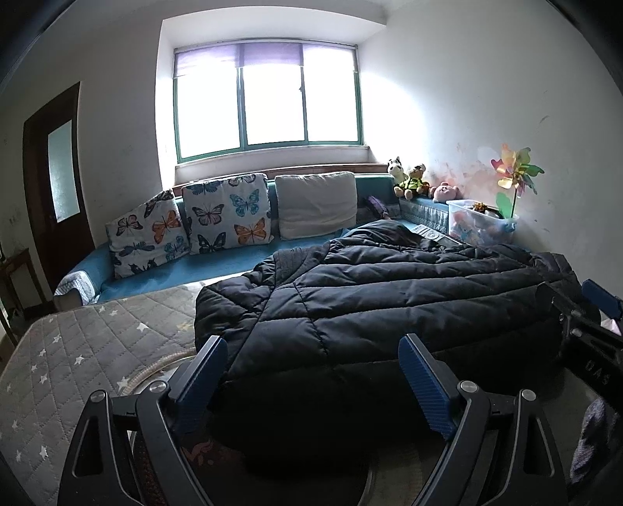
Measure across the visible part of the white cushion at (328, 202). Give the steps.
Real size ≈ 75.5 cm
Endpoints: (278, 208), (356, 200)
Size in the image = sqrt((356 - 278)^2 + (208 - 200)^2) = 78 px
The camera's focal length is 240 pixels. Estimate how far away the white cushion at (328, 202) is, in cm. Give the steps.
Distance from the camera = focal length * real size / size in the image = 240 * 75.5 / 78 = 232.3 cm
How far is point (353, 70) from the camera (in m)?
2.563
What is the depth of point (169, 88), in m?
1.939
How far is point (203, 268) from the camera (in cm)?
175.6
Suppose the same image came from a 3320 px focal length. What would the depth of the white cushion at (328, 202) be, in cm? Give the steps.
Distance from the camera = focal length * real size / size in the image = 3320 * 75.5 / 78 = 3213.6 cm
